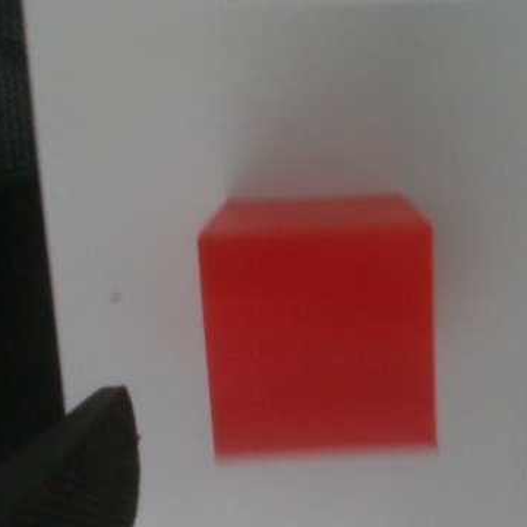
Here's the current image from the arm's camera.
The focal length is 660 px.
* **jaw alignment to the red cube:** 0 cm to the left and 1 cm up
